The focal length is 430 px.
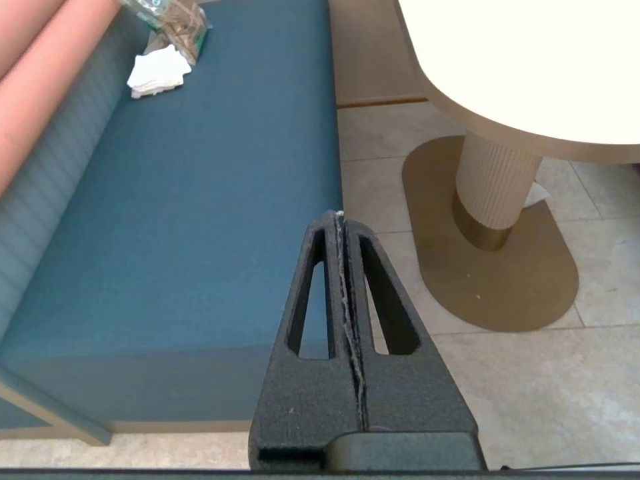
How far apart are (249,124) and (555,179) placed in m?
0.98

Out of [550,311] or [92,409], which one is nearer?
[92,409]

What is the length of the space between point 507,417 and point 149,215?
834 mm

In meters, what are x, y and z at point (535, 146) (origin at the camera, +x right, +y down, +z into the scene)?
(0.178, -0.078, 0.374)

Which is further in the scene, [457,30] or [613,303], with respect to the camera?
[613,303]

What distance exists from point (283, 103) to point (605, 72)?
2.113 ft

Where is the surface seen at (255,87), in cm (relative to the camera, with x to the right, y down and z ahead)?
(-15.0, -34.8, 99.3)

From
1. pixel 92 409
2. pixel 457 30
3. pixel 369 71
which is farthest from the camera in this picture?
pixel 369 71

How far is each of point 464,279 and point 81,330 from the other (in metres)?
0.90

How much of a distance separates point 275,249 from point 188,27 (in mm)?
755

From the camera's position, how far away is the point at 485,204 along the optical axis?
1105 millimetres

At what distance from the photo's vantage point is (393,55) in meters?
1.55

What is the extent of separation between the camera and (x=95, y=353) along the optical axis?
1.983 ft

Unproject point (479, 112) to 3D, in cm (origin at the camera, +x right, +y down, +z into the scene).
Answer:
(13.7, -11.1, 38.7)

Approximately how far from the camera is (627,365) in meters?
1.00

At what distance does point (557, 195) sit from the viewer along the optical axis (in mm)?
1325

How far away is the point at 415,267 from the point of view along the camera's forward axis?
1192 millimetres

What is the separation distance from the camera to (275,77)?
101.0 centimetres

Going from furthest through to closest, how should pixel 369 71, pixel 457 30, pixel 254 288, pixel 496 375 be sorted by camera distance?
pixel 369 71
pixel 496 375
pixel 254 288
pixel 457 30

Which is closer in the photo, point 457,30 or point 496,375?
point 457,30

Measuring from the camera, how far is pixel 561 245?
1195mm

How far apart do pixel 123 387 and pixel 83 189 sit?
39.3 centimetres

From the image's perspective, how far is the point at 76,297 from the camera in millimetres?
661
